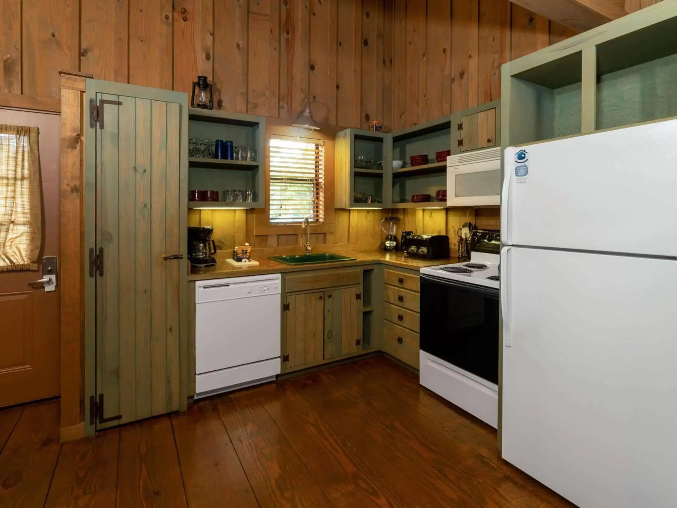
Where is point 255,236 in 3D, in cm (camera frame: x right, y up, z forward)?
(-77, 16, 371)

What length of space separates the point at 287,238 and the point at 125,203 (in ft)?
5.39

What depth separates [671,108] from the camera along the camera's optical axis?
197cm

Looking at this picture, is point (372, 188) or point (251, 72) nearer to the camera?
point (251, 72)

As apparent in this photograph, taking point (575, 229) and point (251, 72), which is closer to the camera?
point (575, 229)

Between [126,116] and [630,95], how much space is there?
2.83m

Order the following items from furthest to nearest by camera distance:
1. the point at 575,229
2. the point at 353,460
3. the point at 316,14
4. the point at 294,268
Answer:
the point at 316,14
the point at 294,268
the point at 353,460
the point at 575,229

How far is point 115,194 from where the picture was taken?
243 centimetres

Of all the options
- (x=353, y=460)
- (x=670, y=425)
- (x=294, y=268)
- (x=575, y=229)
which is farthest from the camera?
(x=294, y=268)

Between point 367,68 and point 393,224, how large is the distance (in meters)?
1.71

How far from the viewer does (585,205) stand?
5.76 feet

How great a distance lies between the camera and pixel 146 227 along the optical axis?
2.54 metres

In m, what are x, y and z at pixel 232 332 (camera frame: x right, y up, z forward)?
(-0.78, -0.57, 2.95)

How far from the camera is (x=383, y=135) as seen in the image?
13.4ft

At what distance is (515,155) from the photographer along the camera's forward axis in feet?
6.71

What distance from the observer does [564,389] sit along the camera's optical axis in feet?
6.10

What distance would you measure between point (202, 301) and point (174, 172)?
892 mm

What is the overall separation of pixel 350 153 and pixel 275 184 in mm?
783

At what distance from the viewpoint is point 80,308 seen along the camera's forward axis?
2.41 meters

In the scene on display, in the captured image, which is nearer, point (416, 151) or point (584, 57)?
point (584, 57)

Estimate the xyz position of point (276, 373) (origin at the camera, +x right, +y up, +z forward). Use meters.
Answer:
(-0.49, -0.94, 3.17)

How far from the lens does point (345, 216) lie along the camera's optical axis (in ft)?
13.8

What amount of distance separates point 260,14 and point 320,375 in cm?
328
